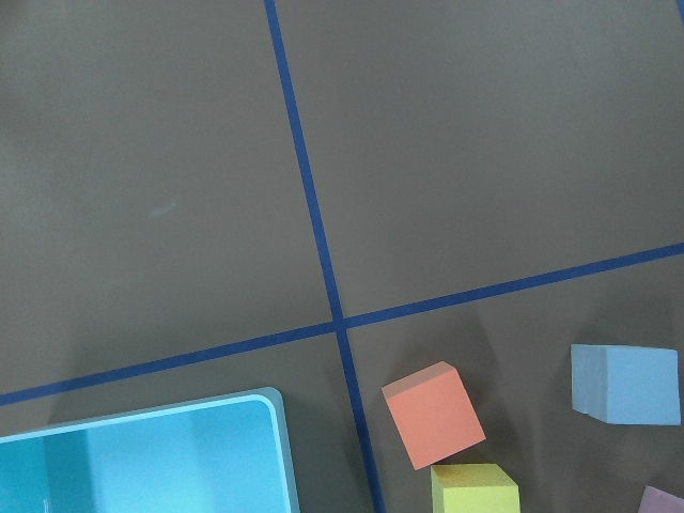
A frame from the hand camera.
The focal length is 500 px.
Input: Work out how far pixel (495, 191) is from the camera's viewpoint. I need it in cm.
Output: 47.3 centimetres
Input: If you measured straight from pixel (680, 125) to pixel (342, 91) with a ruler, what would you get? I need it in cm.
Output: 32.9 centimetres
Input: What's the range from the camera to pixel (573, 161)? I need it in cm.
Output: 47.6 centimetres
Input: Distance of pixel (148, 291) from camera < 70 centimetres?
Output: yes
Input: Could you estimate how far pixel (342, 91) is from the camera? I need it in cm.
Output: 48.3 centimetres
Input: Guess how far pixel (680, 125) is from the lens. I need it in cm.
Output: 47.9 centimetres
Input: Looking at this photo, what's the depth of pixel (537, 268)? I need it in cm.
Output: 46.7 centimetres
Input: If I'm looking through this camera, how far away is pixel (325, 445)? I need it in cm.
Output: 45.3 centimetres
